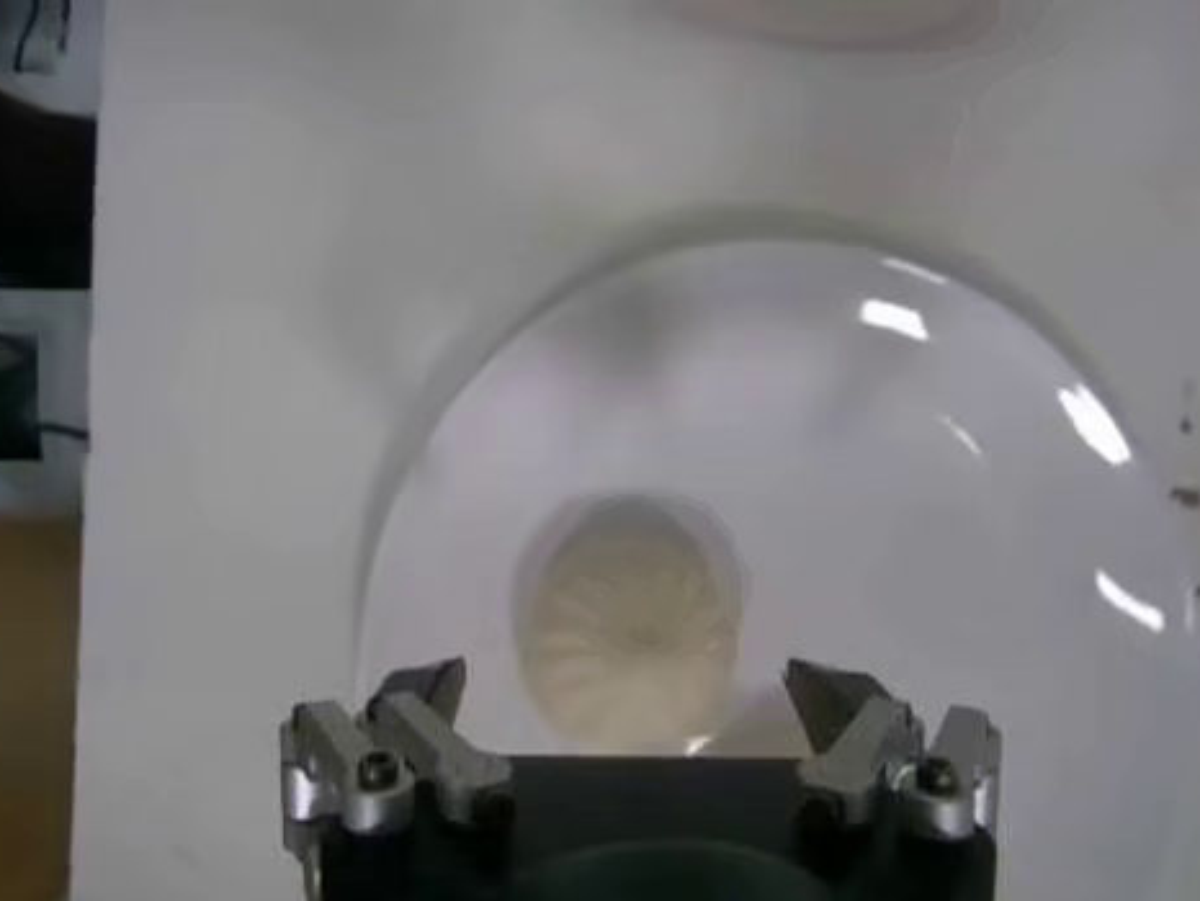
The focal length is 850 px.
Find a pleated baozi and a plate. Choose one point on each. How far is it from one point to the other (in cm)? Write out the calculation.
Pleated baozi: at (632, 621), depth: about 32.4 cm
Plate: at (992, 492), depth: about 32.6 cm
Offset across the image: about 14.9 cm
Depth offset = 32.6 - 32.4 = 0.2 cm
Total distance = sqrt(offset across the image^2 + depth offset^2) = sqrt(14.9^2 + 0.2^2) = 14.9 cm
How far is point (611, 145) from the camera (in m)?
0.338
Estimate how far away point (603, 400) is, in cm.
31.7
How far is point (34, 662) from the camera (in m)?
1.054
